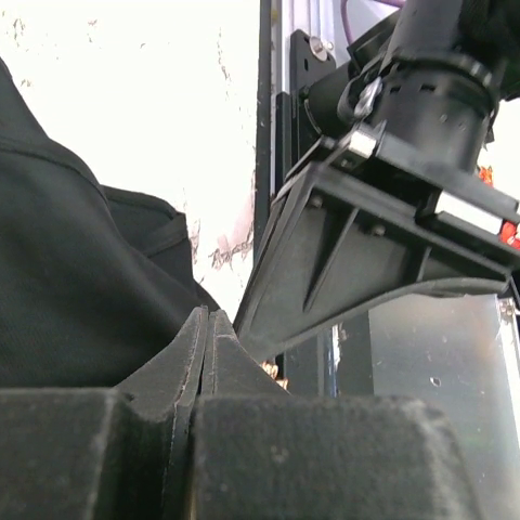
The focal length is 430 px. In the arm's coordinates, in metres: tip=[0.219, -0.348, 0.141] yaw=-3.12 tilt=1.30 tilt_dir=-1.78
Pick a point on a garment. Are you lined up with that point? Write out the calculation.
Garment: pixel (14, 284)
Spot straight below the gripper: (93, 352)
Gap right in the picture ≈ -0.042 m
Gap up in the picture ≈ 0.032 m
Picture right, in the arm's axes = (cos(yaw), sin(yaw)) = (cos(-3.12), sin(-3.12)) = (-1.000, -0.022)
Picture up, in the arm's axes = (-sin(yaw), cos(yaw)) = (0.022, -1.000)
Move = gap right · picture right + gap up · picture up = -0.042 · (-1.000, -0.022) + 0.032 · (0.022, -1.000) = (0.043, -0.031) m
Goal = tip + move = (0.219, -0.348) + (0.043, -0.031) = (0.262, -0.379) m
Distance to move = √(0.043² + (-0.031)²) = 0.053 m
Lined up (within 0.02 m)? 0.053 ≥ 0.02, so no
